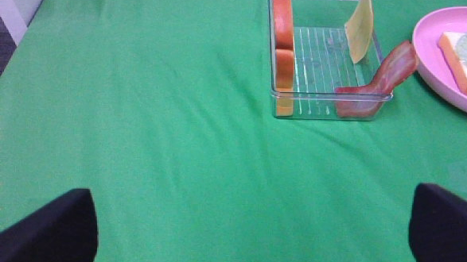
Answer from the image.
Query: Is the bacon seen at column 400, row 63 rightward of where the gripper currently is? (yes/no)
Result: Yes
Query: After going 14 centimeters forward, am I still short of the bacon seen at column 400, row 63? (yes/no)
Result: Yes
